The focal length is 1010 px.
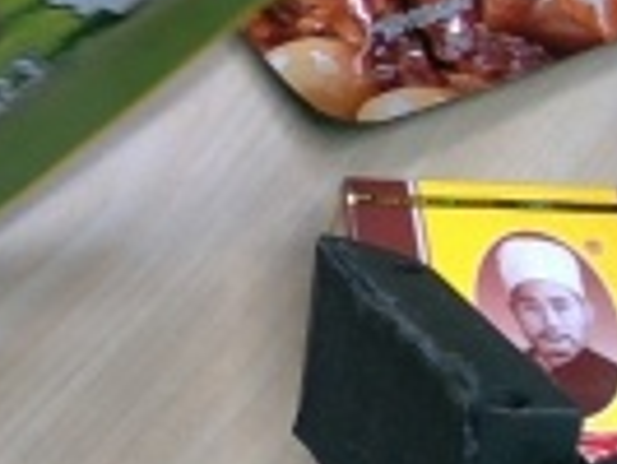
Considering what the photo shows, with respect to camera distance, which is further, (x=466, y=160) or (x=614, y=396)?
(x=466, y=160)

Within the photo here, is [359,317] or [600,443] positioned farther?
[600,443]

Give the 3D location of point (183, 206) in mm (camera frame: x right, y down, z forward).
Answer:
(-25, -5, 198)

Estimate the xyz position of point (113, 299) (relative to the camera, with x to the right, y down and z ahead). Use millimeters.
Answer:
(-36, 12, 183)

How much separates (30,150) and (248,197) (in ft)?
0.19

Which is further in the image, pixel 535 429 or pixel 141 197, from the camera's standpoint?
pixel 141 197

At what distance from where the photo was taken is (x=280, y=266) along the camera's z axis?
19.4cm

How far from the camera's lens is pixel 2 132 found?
5.81 inches

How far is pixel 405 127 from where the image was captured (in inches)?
8.67

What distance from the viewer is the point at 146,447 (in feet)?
0.55

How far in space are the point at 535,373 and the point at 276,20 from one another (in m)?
0.15

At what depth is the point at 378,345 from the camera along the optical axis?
90mm

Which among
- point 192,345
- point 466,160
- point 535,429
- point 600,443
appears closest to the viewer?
point 535,429

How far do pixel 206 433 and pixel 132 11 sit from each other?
72mm

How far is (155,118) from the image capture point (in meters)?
0.21

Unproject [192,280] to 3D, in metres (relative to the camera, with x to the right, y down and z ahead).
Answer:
(-0.022, 0.009, 0.189)

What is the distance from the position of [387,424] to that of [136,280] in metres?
0.10

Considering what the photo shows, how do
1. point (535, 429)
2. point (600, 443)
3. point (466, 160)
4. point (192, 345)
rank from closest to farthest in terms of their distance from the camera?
point (535, 429) < point (600, 443) < point (192, 345) < point (466, 160)

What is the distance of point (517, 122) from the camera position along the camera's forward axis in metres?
0.23

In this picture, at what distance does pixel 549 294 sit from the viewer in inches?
6.82

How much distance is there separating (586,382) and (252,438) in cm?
5.2

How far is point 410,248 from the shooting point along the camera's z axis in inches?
6.82
